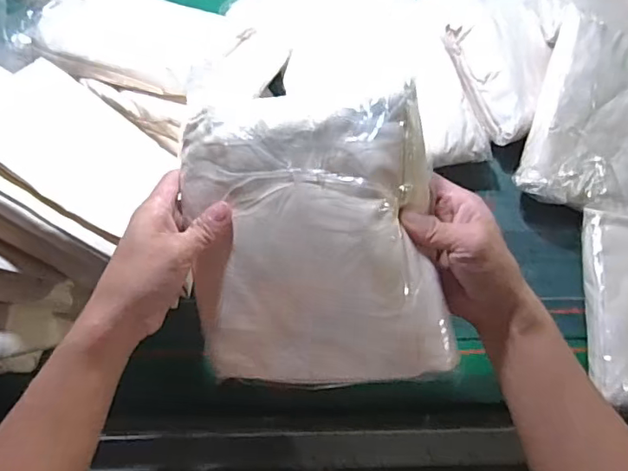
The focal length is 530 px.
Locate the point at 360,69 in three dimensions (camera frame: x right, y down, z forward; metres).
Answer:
(0.061, -0.216, 0.687)

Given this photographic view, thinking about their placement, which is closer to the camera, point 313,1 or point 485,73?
point 485,73

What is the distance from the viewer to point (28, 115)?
0.49 metres

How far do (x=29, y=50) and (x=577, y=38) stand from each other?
639mm

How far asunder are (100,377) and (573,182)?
21.57 inches

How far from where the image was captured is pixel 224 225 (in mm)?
399

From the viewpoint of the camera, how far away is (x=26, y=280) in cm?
46.6

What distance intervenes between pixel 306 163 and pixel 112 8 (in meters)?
0.42

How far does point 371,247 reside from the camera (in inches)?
15.22

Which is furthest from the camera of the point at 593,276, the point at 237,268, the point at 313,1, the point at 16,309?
the point at 313,1

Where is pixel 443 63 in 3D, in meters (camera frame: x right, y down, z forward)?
(0.162, -0.216, 0.662)

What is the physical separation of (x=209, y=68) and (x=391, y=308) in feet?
1.22

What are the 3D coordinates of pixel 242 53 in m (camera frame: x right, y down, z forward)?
(-0.091, -0.232, 0.670)

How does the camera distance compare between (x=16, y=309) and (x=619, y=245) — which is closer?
(x=16, y=309)

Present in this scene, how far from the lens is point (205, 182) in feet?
1.32

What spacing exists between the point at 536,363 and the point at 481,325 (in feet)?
0.16

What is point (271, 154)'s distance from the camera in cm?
38.7

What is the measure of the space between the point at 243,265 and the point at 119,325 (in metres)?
0.10

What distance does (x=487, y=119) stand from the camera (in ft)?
2.17

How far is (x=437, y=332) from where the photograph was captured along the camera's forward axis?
399 mm

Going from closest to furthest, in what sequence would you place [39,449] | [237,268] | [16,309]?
[39,449], [237,268], [16,309]

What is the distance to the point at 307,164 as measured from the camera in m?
0.38
